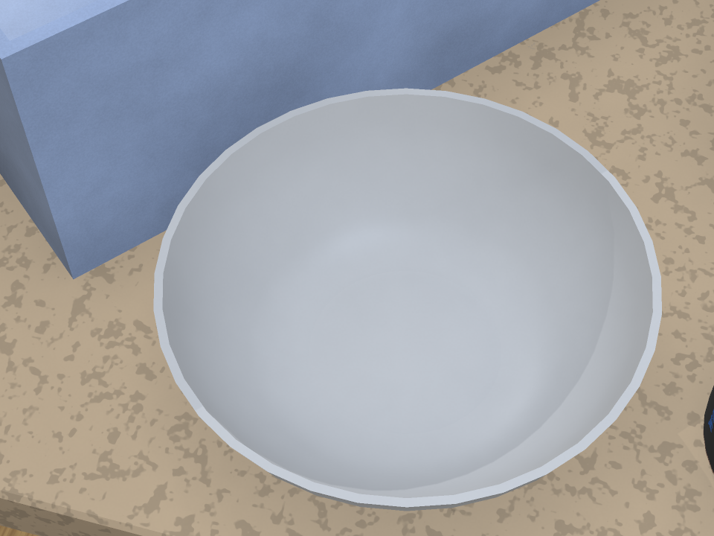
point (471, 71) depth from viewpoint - 58.3 centimetres
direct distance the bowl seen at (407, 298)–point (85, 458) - 13.2 centimetres
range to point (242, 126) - 51.9 centimetres
